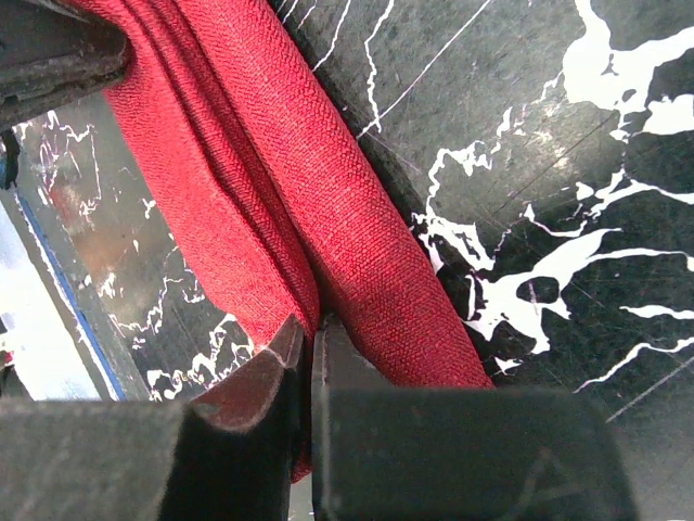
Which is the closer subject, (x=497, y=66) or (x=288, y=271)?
(x=497, y=66)

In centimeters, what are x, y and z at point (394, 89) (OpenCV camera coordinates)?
(1.1, -4.1, 11.2)

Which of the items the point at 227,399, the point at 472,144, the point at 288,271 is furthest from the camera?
the point at 288,271

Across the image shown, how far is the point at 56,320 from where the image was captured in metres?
0.424

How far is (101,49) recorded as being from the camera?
5.49 inches

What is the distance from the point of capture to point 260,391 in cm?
8.2

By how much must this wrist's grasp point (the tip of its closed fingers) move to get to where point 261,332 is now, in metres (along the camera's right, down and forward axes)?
(-0.017, 0.005, 0.007)

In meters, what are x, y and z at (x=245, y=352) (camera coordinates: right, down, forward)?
(-0.044, 0.040, 0.204)

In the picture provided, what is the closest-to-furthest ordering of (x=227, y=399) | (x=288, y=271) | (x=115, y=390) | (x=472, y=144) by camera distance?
(x=227, y=399)
(x=472, y=144)
(x=288, y=271)
(x=115, y=390)

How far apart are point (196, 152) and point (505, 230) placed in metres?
0.091

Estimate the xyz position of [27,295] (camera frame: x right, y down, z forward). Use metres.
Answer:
(-0.335, 0.037, 0.481)

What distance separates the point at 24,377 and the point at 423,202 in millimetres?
836

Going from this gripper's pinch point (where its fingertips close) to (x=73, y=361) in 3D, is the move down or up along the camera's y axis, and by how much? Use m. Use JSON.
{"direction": "down", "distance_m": 0.078}

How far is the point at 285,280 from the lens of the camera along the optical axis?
135 mm

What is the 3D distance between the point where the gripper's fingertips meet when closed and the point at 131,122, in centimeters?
9.4

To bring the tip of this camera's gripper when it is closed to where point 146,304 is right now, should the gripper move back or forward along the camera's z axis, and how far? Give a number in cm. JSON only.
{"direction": "forward", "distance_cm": 11.2}

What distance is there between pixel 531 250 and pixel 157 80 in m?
0.119

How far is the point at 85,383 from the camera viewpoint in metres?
0.433

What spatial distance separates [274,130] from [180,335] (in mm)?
155

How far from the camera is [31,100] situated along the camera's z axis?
13.5cm

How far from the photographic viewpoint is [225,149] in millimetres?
137

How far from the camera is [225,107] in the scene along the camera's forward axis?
13.9 cm

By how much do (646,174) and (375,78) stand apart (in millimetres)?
62

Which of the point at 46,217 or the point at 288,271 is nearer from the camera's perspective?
the point at 288,271

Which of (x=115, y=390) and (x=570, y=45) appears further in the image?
(x=115, y=390)

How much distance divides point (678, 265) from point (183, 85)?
0.132 m

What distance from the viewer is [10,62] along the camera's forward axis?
12.4 cm
